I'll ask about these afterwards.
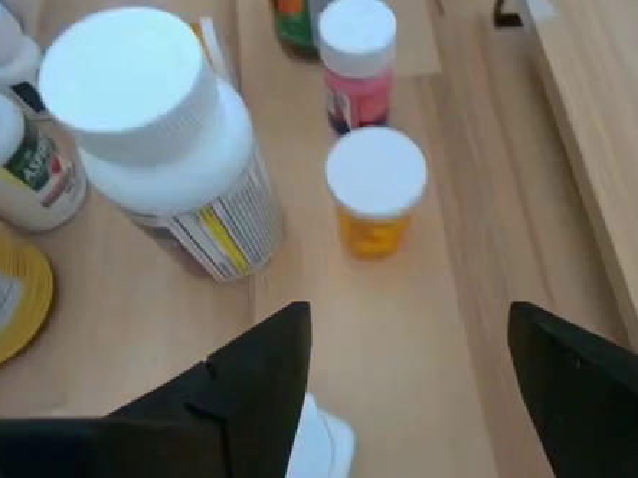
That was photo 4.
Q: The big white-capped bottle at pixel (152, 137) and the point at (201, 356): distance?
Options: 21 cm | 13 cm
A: 13 cm
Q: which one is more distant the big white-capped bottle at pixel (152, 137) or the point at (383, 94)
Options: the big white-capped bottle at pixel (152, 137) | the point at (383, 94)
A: the point at (383, 94)
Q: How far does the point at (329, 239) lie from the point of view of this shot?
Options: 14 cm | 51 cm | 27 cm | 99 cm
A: 27 cm
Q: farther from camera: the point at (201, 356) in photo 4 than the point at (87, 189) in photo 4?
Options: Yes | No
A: No
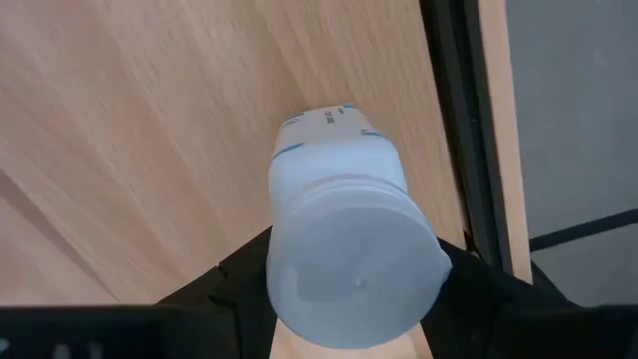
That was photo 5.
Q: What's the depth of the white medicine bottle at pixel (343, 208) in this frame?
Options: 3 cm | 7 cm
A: 7 cm
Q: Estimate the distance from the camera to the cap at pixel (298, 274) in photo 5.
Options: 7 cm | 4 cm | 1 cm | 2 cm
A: 7 cm
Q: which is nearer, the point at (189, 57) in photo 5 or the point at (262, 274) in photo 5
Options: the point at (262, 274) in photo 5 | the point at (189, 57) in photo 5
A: the point at (262, 274) in photo 5
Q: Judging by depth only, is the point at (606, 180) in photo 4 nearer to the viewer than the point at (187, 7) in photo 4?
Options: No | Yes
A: Yes
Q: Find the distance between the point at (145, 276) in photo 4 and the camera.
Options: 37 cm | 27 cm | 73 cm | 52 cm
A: 27 cm
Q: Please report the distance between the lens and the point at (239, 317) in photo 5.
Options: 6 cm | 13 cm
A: 6 cm
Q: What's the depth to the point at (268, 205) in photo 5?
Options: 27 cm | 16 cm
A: 16 cm
